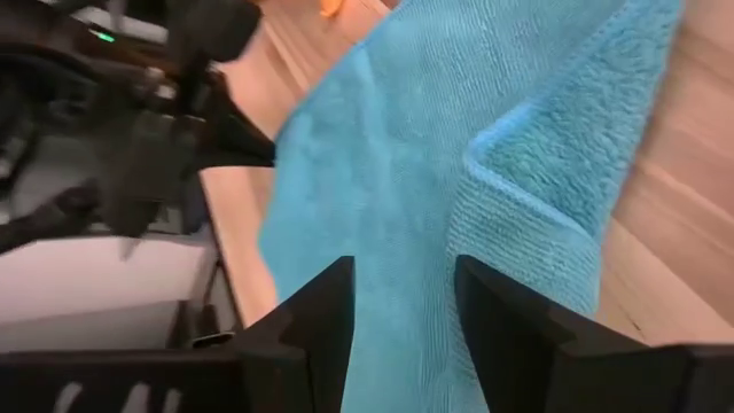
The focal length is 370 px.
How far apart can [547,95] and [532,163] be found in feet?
0.080

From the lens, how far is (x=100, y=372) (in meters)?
0.035

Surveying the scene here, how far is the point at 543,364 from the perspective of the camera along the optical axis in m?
0.061

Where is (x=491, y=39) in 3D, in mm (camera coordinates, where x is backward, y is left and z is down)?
(-161, -51, -73)

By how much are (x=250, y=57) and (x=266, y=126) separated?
0.275 feet

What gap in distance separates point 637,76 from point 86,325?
4.275 m

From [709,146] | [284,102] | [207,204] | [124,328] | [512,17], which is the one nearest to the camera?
[709,146]

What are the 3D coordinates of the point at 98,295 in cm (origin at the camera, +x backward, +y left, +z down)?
(-301.8, 225.0, 71.3)

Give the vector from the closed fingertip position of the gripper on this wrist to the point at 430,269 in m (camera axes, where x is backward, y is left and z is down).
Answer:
(-0.076, -0.018, 0.012)

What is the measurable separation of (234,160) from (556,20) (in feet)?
0.746

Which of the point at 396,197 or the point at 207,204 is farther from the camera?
the point at 207,204

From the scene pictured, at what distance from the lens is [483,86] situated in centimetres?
16.3

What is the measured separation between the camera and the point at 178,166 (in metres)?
0.213

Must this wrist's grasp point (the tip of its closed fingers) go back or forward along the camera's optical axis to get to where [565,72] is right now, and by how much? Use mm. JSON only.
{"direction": "forward", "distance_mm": 19}

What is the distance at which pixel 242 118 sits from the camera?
267mm

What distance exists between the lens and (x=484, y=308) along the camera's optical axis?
8.4 cm

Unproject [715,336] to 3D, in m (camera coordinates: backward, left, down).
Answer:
(-0.105, -0.097, 0.036)

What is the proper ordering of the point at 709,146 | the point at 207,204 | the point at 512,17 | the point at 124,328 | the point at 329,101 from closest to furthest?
the point at 709,146, the point at 512,17, the point at 329,101, the point at 207,204, the point at 124,328

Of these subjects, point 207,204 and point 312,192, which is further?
point 207,204

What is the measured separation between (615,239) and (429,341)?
0.322 feet

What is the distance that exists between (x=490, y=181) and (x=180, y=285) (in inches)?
146.78

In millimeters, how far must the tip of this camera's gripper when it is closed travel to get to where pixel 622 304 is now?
74

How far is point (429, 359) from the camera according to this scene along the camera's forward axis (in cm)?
18.4

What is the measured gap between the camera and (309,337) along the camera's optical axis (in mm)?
61

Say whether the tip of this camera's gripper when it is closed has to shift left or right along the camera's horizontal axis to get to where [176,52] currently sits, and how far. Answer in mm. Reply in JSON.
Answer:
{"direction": "left", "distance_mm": 102}

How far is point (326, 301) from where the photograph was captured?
7.5 cm

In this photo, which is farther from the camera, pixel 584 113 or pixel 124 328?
pixel 124 328
